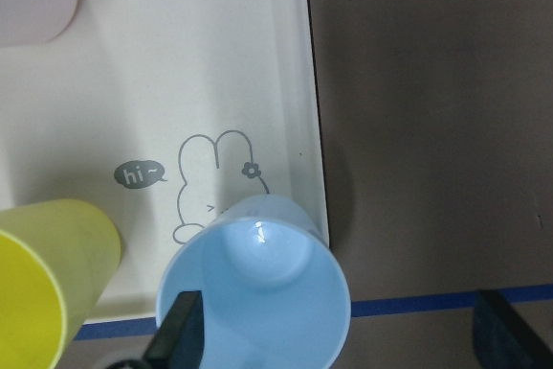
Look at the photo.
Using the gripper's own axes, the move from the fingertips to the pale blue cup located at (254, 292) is 1.7 inches left, 1.5 inches down and 3.3 inches forward.
